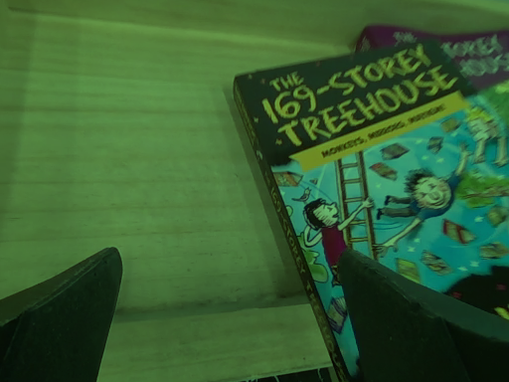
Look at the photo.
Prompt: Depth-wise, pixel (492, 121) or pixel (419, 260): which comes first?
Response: pixel (419, 260)

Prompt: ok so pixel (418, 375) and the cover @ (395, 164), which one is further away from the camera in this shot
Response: cover @ (395, 164)

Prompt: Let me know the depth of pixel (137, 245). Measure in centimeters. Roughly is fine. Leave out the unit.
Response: 17

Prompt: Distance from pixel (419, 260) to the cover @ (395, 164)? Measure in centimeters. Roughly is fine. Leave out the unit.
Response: 5

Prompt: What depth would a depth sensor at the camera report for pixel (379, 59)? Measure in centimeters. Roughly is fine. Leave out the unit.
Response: 23

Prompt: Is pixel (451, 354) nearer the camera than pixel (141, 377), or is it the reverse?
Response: pixel (451, 354)

